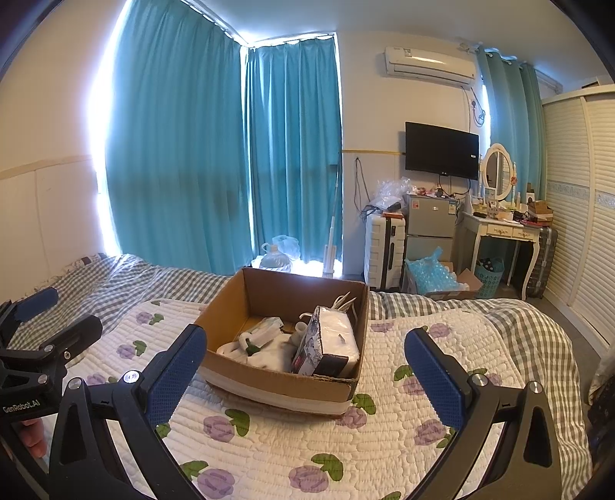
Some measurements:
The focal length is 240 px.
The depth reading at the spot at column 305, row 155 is 2.1 metres.
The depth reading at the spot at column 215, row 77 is 1.4 metres.
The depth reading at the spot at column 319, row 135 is 2.0 metres.
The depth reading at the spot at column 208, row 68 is 1.3 metres.
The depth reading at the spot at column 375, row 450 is 0.2 metres.
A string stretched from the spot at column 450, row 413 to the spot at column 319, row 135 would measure 2.3 metres.
